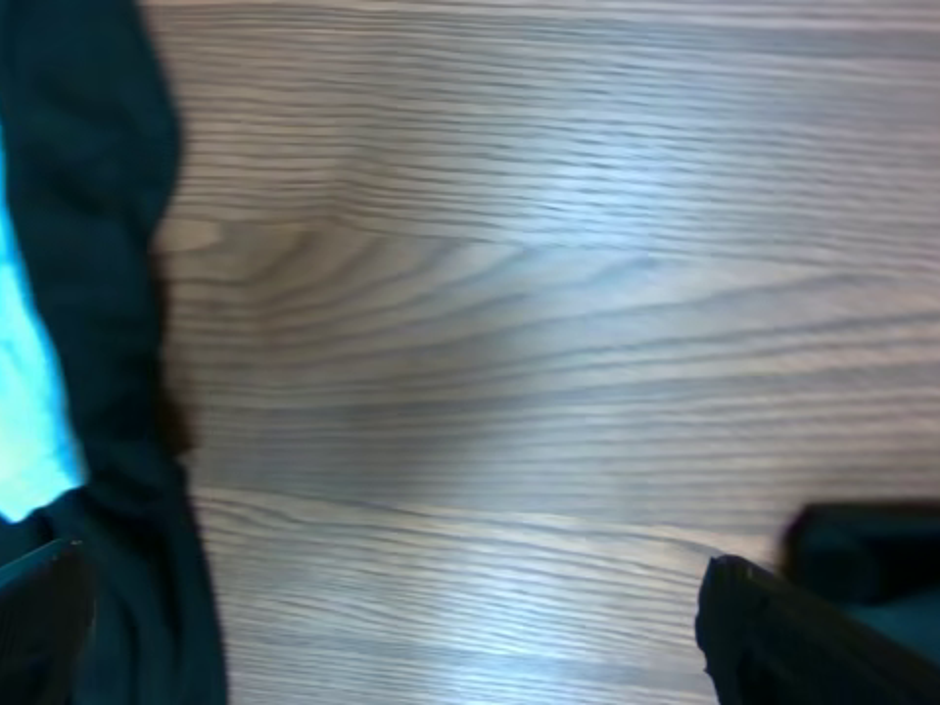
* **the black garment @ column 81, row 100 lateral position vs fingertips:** left: 13 centimetres
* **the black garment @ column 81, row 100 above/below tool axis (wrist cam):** up: 5 centimetres
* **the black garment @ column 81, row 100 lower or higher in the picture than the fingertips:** higher
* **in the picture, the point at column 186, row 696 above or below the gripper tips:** below
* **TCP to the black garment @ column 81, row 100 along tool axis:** 20 centimetres
